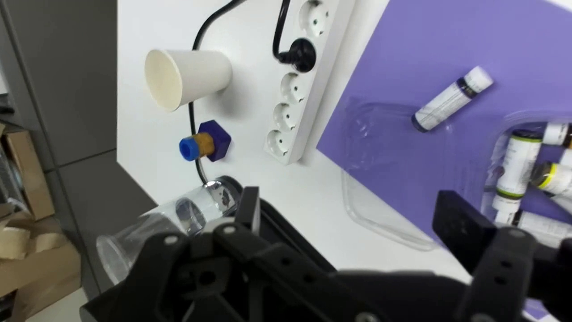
Please tell me whether the black plug at (303,56) or the adapter at (308,116) is farther from the camera. Reply in plain English.
Answer: The more distant is the adapter.
please estimate depth for pixel (53,226)
Reply in plain English.
Answer: Approximately 137.2 centimeters.
From this vantage point, how far off is pixel (480,242)? Reply in plain English.
Answer: Its depth is about 12.5 centimeters.
